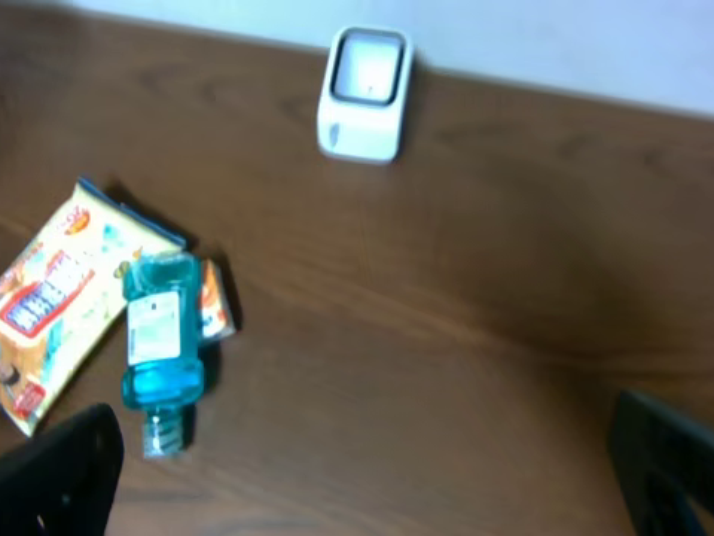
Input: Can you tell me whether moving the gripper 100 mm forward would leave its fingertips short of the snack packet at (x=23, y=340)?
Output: yep
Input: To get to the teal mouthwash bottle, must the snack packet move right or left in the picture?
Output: right
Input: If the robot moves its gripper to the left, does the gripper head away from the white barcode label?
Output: nope
